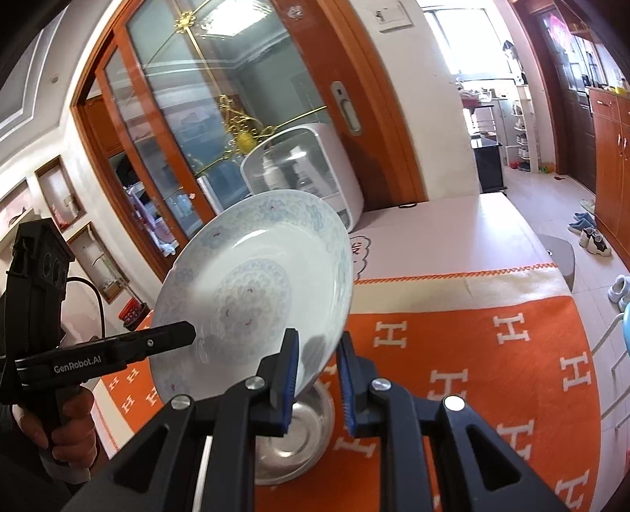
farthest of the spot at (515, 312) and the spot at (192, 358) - The spot at (515, 312).
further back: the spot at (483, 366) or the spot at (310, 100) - The spot at (310, 100).
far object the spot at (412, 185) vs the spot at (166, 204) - The spot at (166, 204).
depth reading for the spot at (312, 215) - 16.0 centimetres.
